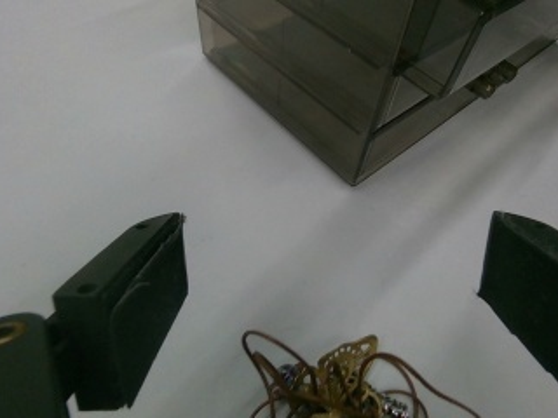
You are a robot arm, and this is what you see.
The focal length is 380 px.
> Which is closer to where the photo was taken from, the spot at (384, 253) or the white table at (60, 112)?
the spot at (384, 253)
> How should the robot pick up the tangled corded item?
Gently, without snagging the cords
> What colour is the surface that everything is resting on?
The surface is white.
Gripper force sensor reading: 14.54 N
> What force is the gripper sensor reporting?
The gripper force sensor reports 14.54 N.
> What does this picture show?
A robot gripper's dark jaws are open over a white surface, with a translucent box with drawers and a tangle of brown cord with a gold butterfly-like ornament in view.
